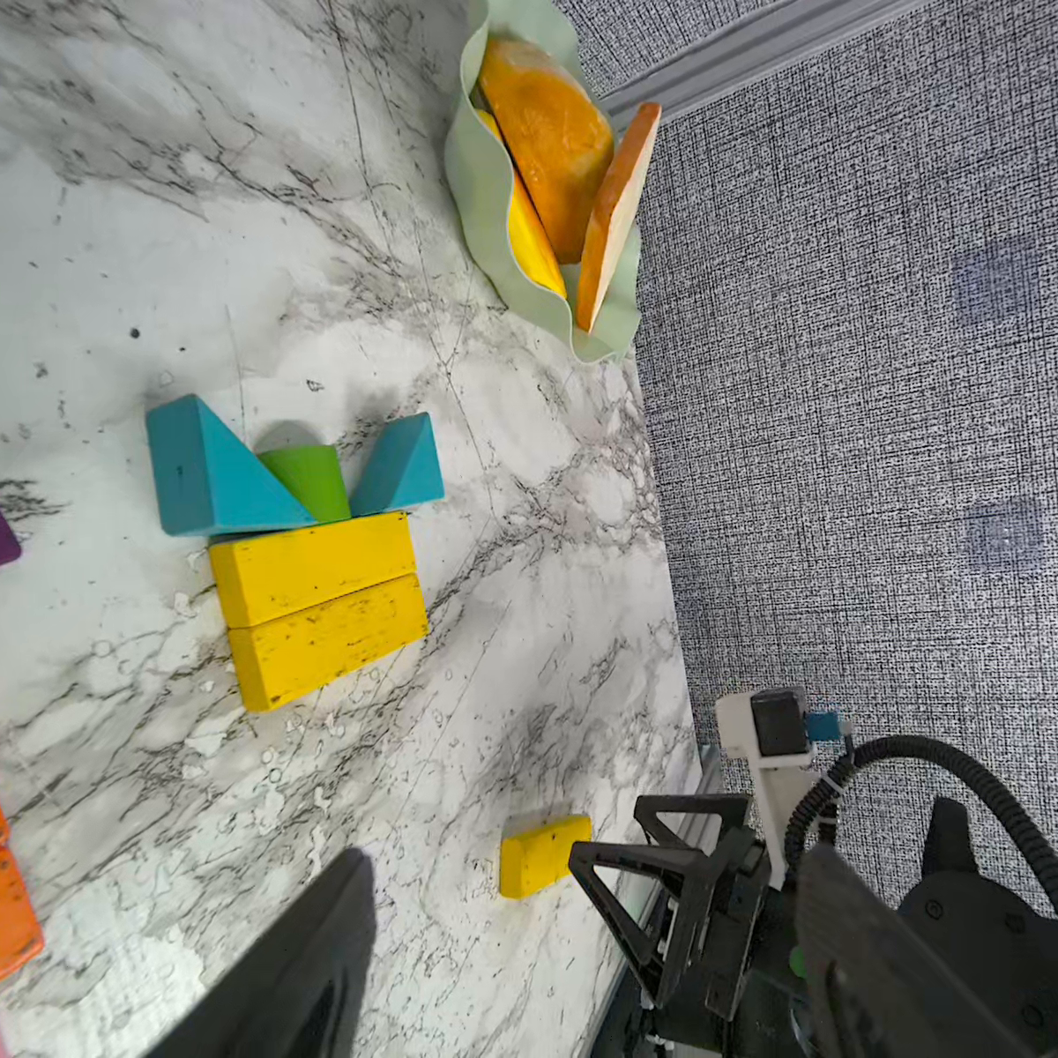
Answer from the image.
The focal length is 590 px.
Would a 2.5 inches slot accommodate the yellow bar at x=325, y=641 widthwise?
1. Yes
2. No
1.
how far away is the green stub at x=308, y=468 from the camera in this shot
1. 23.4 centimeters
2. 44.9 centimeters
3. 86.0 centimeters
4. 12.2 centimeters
1.
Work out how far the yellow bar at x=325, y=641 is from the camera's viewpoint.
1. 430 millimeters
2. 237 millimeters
2.
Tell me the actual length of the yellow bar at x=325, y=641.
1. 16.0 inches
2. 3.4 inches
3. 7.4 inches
2.
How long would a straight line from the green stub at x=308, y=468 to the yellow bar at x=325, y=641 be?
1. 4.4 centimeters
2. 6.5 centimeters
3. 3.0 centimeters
2.
